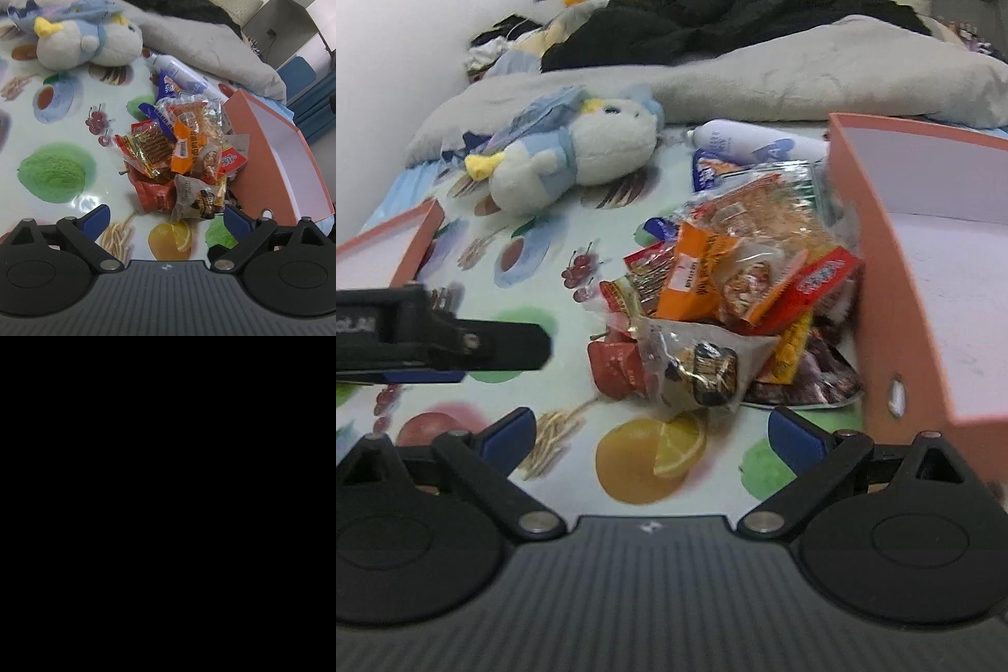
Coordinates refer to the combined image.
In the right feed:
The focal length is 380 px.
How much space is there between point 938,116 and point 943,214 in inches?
11.12

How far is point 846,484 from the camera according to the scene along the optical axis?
0.235ft

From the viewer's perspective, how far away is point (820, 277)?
10.92 inches

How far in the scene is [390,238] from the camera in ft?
1.644

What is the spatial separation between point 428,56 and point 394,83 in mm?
257

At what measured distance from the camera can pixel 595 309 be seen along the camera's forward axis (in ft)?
1.133

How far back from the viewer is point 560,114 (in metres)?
0.408

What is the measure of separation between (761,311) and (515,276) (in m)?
0.274

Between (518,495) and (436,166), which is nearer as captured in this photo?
(518,495)

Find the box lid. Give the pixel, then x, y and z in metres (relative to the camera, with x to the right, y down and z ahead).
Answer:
[373, 254], at (-0.498, -0.133, 0.487)

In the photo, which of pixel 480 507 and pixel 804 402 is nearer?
pixel 480 507

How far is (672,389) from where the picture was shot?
24.4cm

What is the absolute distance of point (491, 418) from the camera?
11.27 inches

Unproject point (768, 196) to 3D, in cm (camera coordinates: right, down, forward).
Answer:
(9.3, -13.0, 33.7)

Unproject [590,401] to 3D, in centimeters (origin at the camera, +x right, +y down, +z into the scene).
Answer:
(-6.2, 5.1, 28.6)

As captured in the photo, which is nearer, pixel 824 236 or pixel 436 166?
pixel 824 236

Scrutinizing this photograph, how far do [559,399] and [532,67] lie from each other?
1.152 m

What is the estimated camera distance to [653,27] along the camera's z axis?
22.02 inches
